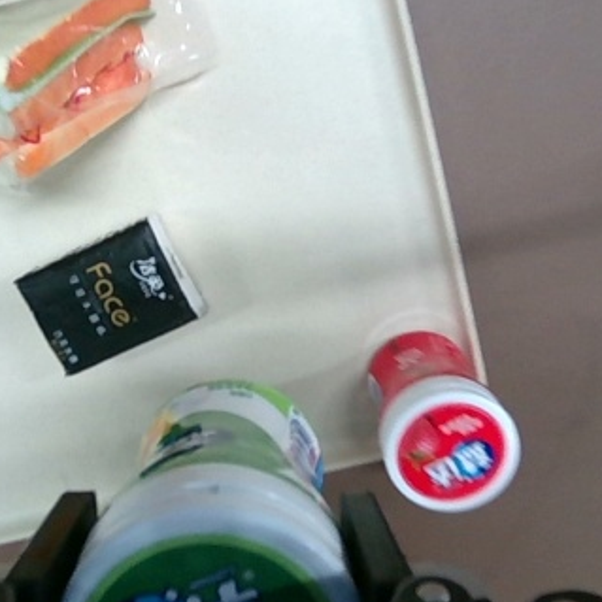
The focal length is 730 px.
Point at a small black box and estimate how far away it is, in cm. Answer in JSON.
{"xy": [110, 293], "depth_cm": 34.2}
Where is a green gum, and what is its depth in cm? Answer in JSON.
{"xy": [212, 559], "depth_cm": 11.9}
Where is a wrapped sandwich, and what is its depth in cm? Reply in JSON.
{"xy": [17, 70], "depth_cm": 25.3}
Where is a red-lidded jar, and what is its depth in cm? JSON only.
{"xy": [446, 423], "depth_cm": 29.6}
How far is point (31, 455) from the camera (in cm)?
39.7
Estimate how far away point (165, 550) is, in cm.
11.9
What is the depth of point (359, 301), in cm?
37.0
